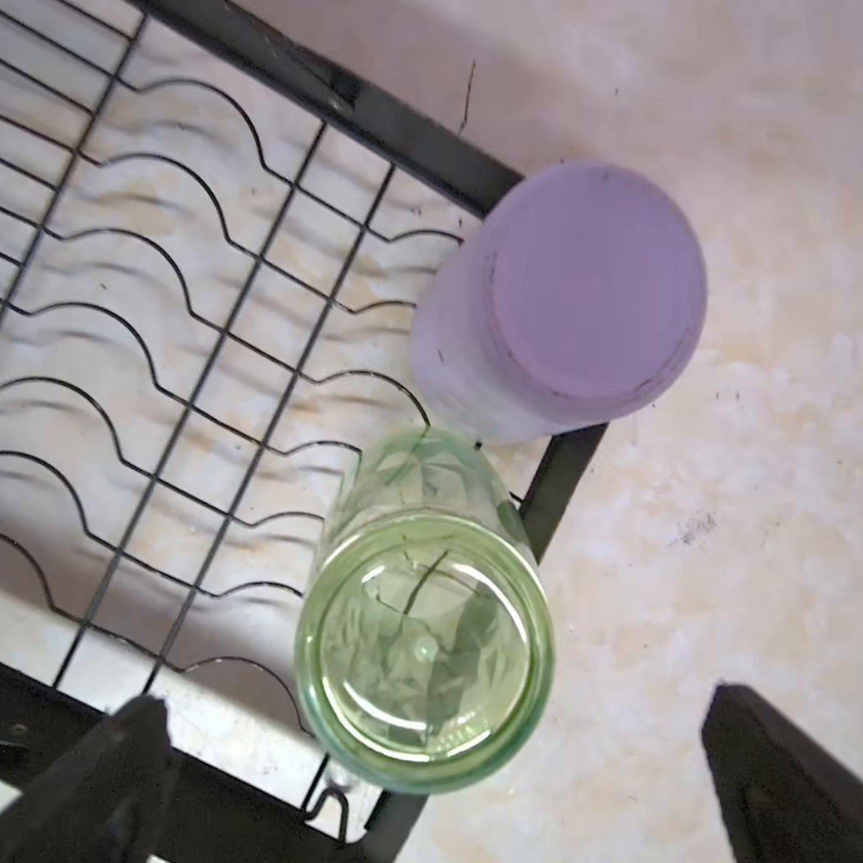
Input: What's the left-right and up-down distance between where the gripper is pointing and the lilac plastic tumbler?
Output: right 0.031m, up 0.045m
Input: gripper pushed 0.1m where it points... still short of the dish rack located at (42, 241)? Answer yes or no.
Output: yes
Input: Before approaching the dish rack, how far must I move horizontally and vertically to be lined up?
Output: left 0.182m, up 0.043m
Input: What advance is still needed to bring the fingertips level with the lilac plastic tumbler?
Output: 0.079m
